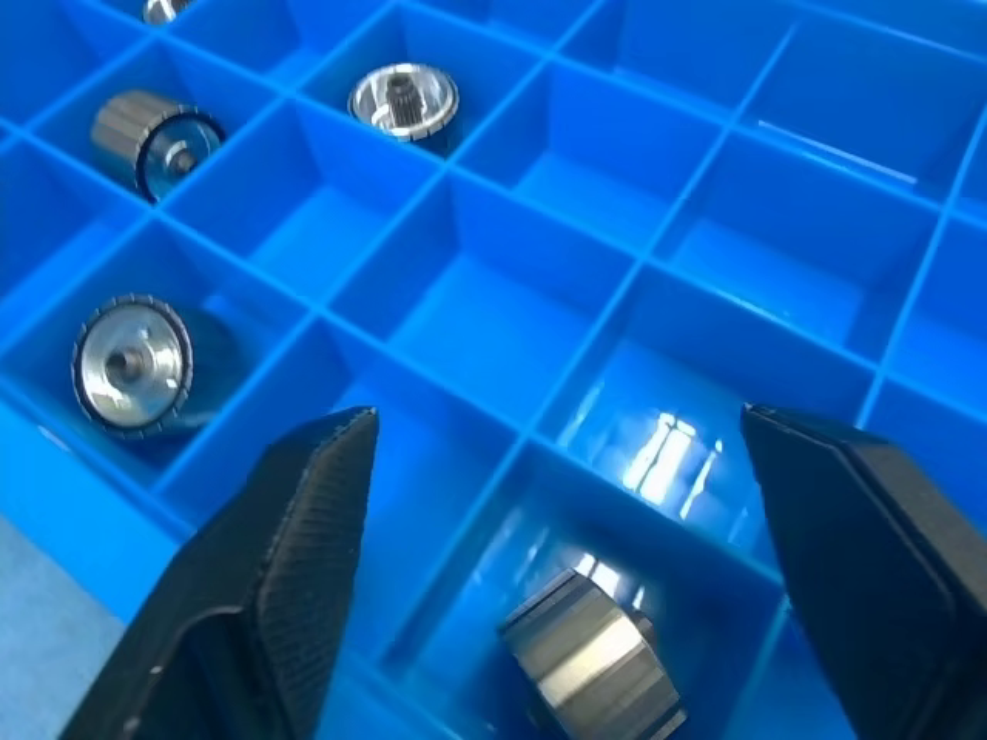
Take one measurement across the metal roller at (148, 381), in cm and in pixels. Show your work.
Real span ≈ 3.2 cm
Opposite edges: (131, 437), (172, 308)
Span in pixels = √((172 − 131)² + (437 − 308)²) = 135 px
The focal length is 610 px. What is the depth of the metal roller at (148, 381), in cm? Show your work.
Depth = focal length × real span ÷ span in pixels = 610 × 3.2 ÷ 135 = 14.5 cm
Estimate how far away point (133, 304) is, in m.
0.15
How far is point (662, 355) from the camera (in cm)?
16.2
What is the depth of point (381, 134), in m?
0.16
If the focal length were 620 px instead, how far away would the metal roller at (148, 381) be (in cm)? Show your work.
Depth = focal length × real span ÷ span in pixels = 620 × 3.2 ÷ 135 = 14.7 cm
